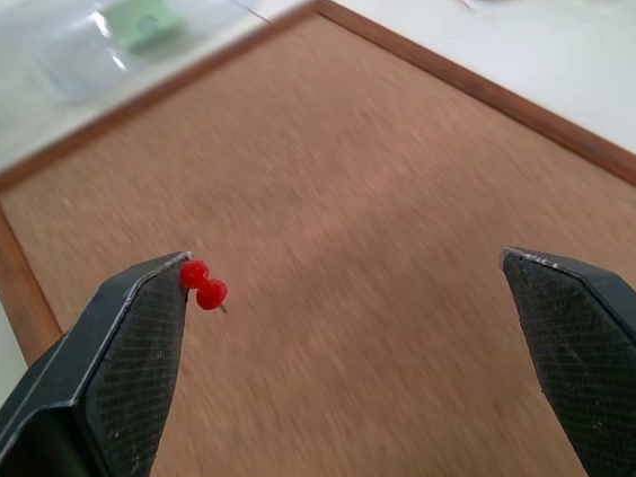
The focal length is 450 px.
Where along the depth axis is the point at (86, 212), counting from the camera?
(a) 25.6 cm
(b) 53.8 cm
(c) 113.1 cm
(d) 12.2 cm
a
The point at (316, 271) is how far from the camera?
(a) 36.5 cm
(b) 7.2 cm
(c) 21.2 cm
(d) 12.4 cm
c
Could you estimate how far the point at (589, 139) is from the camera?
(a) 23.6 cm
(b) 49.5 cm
a
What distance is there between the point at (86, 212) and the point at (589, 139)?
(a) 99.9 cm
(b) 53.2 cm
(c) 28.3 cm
c
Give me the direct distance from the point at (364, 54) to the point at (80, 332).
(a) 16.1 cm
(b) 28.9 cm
b
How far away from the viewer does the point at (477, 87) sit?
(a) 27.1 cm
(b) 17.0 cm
a
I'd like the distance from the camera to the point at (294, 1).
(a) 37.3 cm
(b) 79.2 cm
a
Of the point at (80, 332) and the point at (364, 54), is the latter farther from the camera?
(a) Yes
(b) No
a
